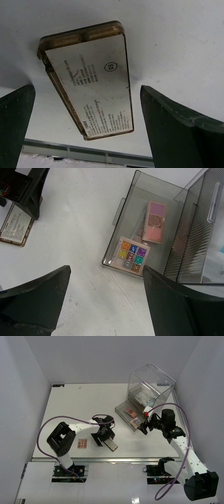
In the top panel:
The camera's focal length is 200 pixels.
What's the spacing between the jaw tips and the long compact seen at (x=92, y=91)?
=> 0.010 m
